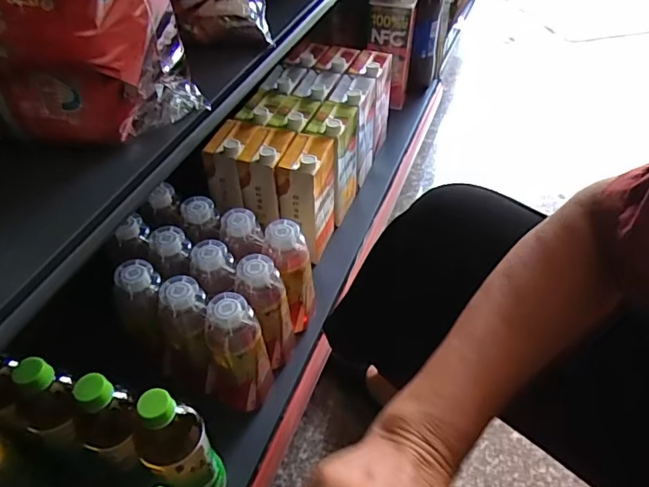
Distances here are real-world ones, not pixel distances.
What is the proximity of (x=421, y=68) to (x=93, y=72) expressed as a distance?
1036 mm

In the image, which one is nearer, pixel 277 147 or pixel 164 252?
pixel 164 252

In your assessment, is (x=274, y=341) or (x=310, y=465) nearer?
(x=274, y=341)

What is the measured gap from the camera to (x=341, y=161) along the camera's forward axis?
849 mm

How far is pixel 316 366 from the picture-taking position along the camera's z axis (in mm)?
728

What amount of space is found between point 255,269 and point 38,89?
32.4 cm

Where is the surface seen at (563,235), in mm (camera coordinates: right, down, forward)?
(166, -5, 343)

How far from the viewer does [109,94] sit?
13.98 inches

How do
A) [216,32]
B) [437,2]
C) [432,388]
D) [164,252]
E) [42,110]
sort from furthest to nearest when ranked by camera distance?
[437,2]
[164,252]
[216,32]
[42,110]
[432,388]

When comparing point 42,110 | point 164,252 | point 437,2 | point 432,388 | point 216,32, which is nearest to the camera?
point 432,388

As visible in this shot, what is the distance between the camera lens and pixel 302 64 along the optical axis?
99.1 cm

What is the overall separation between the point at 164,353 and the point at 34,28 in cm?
49.1

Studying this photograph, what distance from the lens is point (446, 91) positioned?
166.6 cm

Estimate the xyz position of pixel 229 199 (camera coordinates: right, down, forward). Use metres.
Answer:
(-0.160, -0.075, 0.836)

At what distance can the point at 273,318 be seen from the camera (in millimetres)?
646

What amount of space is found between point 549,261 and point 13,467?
610 millimetres

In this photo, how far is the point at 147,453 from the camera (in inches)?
18.98

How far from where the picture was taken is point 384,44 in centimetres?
115.7

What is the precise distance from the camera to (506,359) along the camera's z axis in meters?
0.32

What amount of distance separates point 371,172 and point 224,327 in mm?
598

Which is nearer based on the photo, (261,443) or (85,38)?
(85,38)

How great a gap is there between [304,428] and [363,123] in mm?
548

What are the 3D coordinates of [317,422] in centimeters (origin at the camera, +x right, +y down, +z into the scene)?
(-1.2, 29.8, 82.0)
